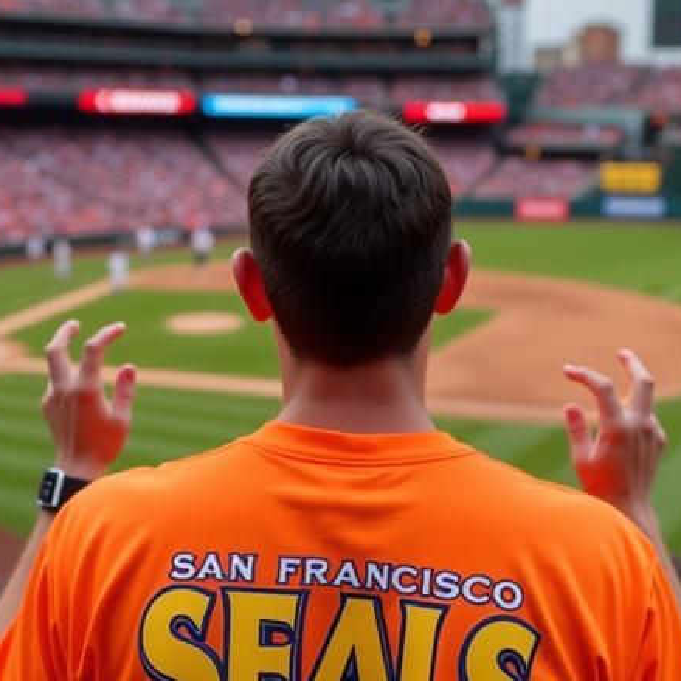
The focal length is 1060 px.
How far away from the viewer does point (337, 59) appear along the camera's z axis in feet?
206

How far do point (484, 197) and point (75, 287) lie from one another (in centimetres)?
2717

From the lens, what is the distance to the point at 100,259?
40460 millimetres

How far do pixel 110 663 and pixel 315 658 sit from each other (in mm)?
321

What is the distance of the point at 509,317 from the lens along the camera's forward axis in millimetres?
27868

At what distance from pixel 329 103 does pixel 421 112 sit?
5.22 meters

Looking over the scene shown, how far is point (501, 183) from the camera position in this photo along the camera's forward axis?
57.6 meters

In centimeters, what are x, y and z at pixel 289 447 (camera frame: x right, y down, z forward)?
(-8, 17, 166)

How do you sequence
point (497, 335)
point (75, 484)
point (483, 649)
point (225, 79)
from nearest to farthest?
point (483, 649)
point (75, 484)
point (497, 335)
point (225, 79)

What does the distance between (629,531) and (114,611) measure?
797 mm

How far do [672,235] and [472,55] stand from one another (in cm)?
2339

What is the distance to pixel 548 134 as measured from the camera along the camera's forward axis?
62.0 m

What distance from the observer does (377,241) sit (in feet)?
5.47

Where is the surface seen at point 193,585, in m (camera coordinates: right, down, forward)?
(-0.22, 0.37, 1.58)

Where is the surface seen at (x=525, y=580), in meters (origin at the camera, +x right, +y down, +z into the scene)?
(0.27, 0.35, 1.53)

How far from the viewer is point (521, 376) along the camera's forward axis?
2182 centimetres

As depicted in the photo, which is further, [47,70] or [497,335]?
[47,70]

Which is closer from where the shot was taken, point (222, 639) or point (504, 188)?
point (222, 639)

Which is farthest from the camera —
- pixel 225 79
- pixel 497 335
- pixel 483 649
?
pixel 225 79

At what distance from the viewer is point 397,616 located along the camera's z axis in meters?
1.55

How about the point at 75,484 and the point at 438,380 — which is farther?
the point at 438,380

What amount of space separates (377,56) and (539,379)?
149ft

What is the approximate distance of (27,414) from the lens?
20.2 m
